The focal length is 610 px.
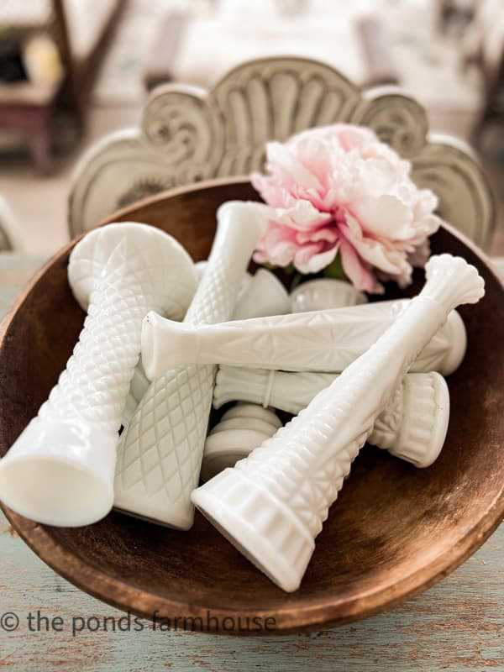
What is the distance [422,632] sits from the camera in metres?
0.40

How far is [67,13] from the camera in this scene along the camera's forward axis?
6.81ft

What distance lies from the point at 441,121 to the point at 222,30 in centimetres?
88

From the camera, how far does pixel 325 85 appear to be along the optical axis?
794 millimetres

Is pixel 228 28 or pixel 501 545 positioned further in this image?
pixel 228 28

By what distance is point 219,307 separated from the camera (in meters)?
0.46

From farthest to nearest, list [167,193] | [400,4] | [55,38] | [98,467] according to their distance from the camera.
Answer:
[400,4] > [55,38] > [167,193] > [98,467]

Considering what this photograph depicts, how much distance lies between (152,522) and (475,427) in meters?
0.24

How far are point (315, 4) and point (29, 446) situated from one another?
3.53 meters

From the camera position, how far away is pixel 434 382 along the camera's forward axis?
0.44 m

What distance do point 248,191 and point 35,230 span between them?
133cm

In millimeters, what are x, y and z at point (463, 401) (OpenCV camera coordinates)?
(163, 50, 469)

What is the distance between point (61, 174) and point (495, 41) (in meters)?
1.54

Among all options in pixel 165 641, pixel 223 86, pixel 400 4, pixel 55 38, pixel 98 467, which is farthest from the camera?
pixel 400 4

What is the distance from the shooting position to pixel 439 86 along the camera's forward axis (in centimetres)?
255

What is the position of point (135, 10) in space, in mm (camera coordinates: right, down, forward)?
(-627, -1755, 3279)

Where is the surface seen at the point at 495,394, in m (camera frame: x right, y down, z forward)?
(0.18, 0.04, 0.45)

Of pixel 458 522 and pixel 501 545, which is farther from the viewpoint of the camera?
pixel 501 545

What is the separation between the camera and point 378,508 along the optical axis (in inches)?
16.2

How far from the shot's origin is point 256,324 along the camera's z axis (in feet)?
1.39

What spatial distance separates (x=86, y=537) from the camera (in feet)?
1.16

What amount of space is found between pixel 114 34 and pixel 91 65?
2.14 feet

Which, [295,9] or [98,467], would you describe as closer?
[98,467]
